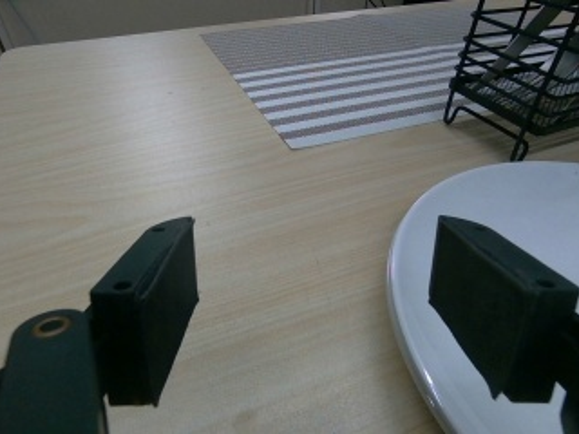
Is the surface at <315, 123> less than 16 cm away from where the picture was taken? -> nope
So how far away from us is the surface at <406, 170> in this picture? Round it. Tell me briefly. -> Estimated at 25 cm.
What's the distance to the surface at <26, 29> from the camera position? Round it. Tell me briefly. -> 134 cm, roughly.
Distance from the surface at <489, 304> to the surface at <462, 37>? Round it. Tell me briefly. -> Close to 49 cm.
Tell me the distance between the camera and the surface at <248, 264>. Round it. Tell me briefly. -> 19 cm from the camera.
